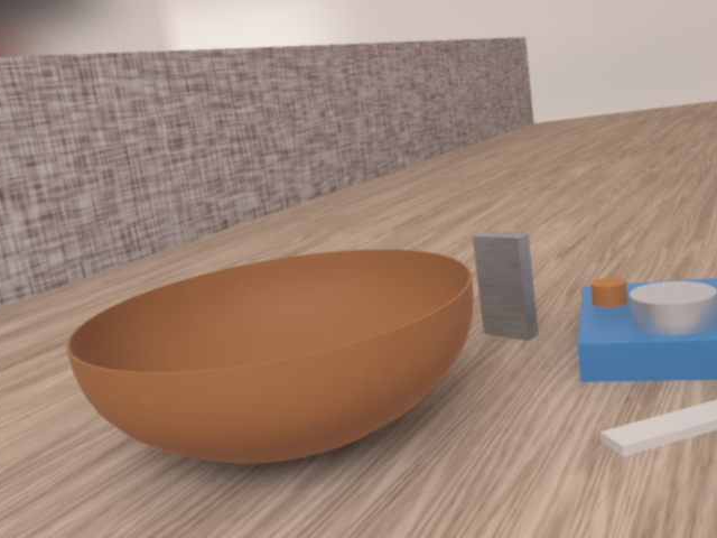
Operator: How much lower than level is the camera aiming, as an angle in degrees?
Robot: 13 deg.
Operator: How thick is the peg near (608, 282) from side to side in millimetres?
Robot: 16 mm.
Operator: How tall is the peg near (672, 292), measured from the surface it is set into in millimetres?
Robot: 13 mm.
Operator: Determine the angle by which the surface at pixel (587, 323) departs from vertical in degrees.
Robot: 90 deg.
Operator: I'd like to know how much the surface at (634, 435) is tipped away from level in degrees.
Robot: 0 deg.
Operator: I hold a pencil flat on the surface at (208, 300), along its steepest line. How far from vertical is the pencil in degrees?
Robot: 12 deg.
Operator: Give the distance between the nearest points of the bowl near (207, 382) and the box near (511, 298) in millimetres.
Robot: 47 mm.
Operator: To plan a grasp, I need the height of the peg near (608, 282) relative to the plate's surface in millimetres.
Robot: 10 mm.
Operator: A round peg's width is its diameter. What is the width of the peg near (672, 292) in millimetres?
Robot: 34 mm.
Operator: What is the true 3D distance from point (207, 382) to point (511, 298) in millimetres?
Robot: 197 mm.
